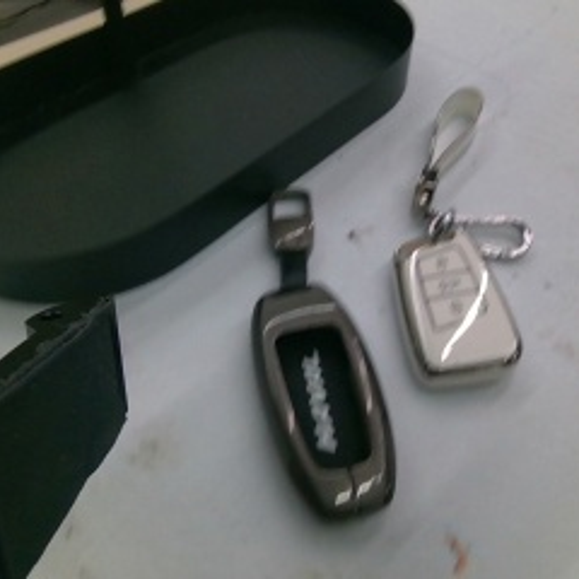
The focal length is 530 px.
Hey, how wide's the silver key fob located at (464, 346)? Reply in plain English.
The real-world width of the silver key fob located at (464, 346) is close to 4.0 centimetres.

